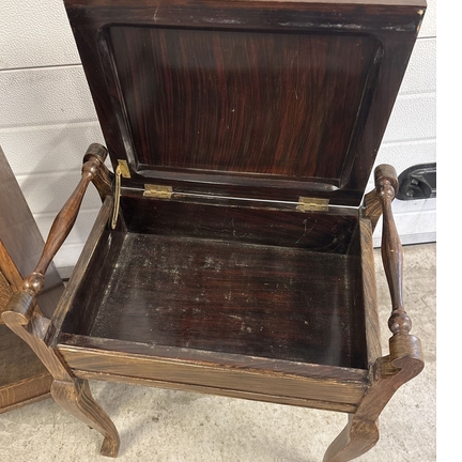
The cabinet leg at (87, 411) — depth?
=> About 1172 millimeters
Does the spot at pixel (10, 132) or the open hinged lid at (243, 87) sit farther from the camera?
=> The spot at pixel (10, 132)
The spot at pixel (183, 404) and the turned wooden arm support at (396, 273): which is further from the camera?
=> The spot at pixel (183, 404)
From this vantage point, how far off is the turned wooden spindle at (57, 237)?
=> About 1101 millimeters
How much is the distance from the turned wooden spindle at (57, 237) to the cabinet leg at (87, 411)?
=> About 295 millimeters
